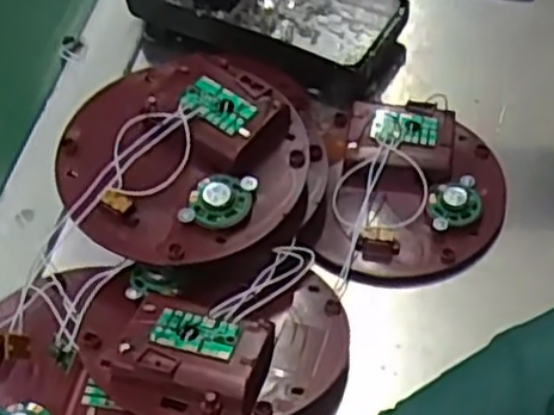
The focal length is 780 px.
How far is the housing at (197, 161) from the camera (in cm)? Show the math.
Endpoints: (54, 161), (310, 161)
Physical size: about 12.6 cm
Size in the image = 310 - 54 = 256 px
Depth = focal length * physical size / size in the image = 780 * 12.6 / 256 = 38.4 cm
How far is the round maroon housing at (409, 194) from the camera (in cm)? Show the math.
Endpoints: (326, 193), (506, 193)
Physical size: about 9.8 cm
Size in the image = 506 - 326 = 180 px
Depth = focal length * physical size / size in the image = 780 * 9.8 / 180 = 42.5 cm
